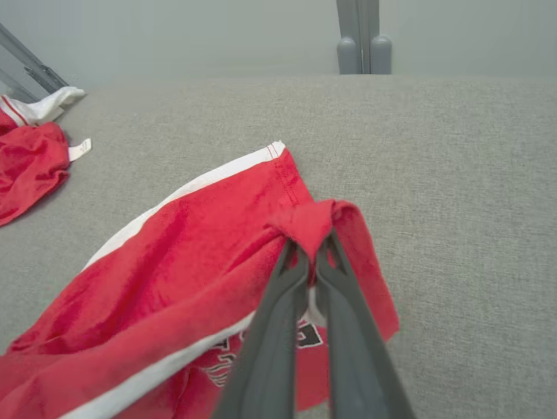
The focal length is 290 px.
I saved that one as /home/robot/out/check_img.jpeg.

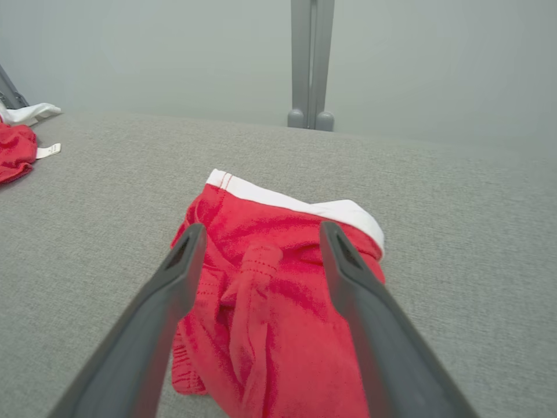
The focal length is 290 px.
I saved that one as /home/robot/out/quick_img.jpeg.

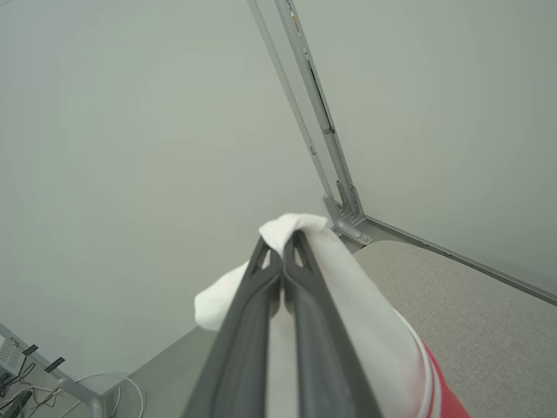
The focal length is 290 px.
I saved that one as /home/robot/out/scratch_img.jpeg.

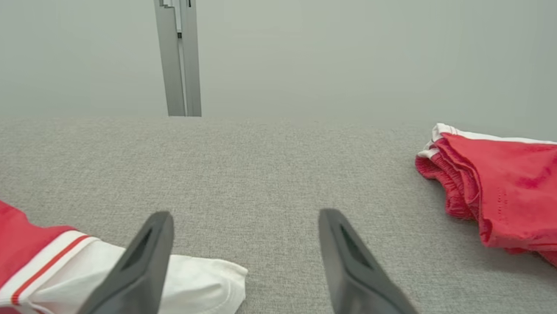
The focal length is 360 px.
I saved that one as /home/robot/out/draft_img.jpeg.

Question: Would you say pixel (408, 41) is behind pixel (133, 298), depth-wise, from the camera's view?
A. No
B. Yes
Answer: B

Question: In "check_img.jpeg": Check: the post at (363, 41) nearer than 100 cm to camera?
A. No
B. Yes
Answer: B

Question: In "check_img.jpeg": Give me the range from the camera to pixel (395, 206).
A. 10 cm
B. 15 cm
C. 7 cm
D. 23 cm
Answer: D

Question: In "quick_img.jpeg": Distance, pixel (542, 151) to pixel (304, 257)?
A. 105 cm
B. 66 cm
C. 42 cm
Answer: B

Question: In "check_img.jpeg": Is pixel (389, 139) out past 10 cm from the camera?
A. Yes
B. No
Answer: A

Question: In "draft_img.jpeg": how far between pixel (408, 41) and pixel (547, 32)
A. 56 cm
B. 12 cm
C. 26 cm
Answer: C

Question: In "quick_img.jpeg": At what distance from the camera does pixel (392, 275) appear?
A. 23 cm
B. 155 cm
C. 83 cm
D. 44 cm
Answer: A

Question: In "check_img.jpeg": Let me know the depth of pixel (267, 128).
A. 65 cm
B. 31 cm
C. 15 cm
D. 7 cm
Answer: B

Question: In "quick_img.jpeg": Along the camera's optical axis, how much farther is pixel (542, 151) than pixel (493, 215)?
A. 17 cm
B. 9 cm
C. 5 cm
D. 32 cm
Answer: D

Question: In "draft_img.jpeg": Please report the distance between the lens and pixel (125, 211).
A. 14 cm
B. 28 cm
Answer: B

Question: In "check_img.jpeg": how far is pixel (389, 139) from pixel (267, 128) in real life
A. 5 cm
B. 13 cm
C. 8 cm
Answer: B

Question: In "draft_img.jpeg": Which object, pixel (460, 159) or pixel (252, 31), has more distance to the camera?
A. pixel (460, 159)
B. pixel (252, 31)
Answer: B

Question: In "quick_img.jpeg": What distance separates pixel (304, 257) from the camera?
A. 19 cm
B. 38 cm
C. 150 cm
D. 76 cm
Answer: A

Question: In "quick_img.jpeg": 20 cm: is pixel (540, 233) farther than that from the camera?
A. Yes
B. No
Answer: A

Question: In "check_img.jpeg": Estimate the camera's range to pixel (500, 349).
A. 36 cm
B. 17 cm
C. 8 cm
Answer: B

